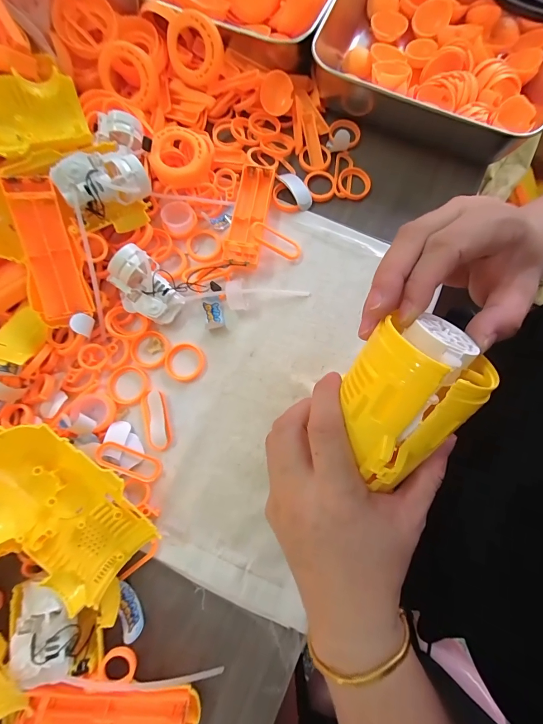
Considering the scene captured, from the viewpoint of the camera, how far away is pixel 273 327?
0.311 metres

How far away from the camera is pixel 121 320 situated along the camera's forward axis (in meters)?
0.311

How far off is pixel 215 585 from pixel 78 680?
101 mm

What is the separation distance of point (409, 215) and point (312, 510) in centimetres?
31.0

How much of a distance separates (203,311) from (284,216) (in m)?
0.132

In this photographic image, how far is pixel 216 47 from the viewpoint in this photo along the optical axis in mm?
324

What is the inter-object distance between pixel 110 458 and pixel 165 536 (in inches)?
3.10

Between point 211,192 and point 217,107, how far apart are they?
0.107 m

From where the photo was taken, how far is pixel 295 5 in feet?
1.081

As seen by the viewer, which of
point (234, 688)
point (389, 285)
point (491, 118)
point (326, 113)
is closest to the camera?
point (389, 285)

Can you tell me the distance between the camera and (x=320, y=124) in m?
0.351

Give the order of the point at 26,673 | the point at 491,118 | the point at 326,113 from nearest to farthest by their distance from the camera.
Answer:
the point at 26,673 < the point at 491,118 < the point at 326,113

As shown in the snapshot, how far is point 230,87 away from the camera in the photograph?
338 mm

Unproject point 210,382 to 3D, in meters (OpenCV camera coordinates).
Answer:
(-0.055, 0.018, 0.302)

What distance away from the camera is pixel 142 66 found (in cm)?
32.4

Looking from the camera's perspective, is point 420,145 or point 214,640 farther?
point 420,145

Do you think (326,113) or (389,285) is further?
(326,113)

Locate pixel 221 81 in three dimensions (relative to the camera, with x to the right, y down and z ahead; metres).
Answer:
(-0.052, -0.298, 0.339)

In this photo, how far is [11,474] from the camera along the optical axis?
23.7 cm

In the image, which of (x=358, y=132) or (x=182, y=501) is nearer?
(x=182, y=501)

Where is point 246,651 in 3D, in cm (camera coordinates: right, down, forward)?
(-1.9, 23.0, 26.8)

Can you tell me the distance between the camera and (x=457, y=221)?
155 mm

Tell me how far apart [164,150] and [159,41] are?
0.438 ft
